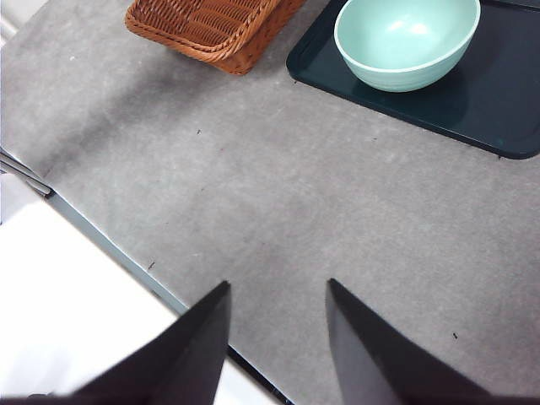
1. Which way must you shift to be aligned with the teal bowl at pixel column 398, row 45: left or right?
right
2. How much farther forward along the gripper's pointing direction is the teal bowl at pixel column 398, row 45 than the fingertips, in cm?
31.2
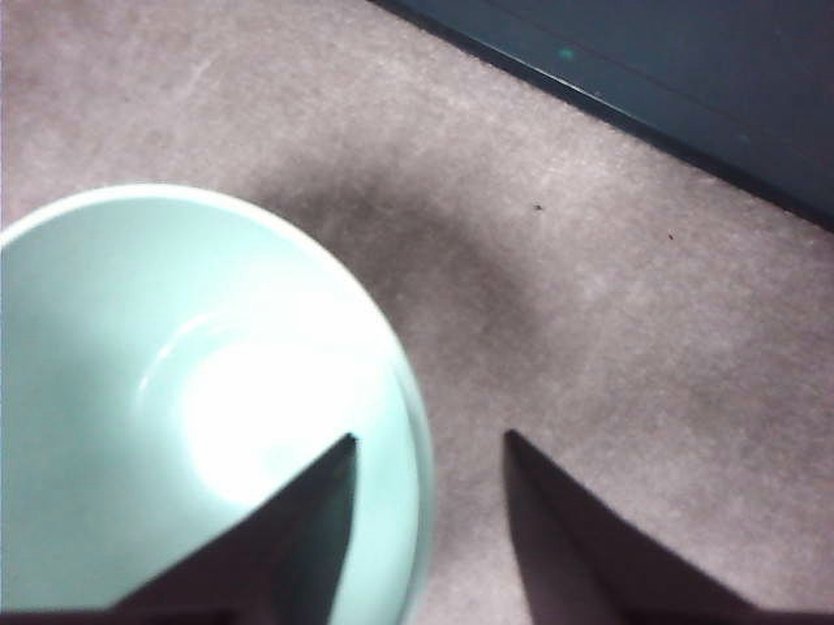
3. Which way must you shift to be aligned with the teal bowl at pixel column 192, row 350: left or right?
left
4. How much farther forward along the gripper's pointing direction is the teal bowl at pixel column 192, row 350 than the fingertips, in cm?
4.8
